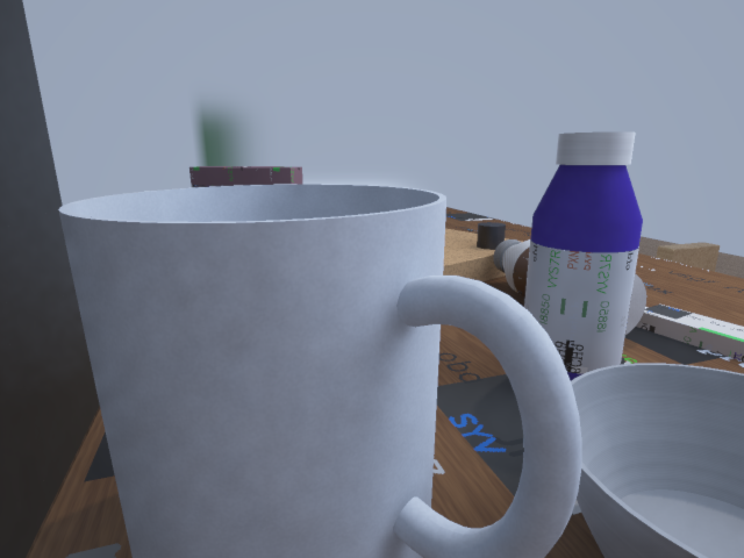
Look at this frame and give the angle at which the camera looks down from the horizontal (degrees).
16 degrees

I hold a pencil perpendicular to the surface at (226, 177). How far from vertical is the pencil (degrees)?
90 degrees

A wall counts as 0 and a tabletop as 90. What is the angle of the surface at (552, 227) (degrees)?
0 degrees

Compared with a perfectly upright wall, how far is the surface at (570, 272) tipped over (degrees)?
0 degrees

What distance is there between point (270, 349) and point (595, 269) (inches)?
6.1 inches

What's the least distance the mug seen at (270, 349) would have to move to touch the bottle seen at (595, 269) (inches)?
3.2 inches

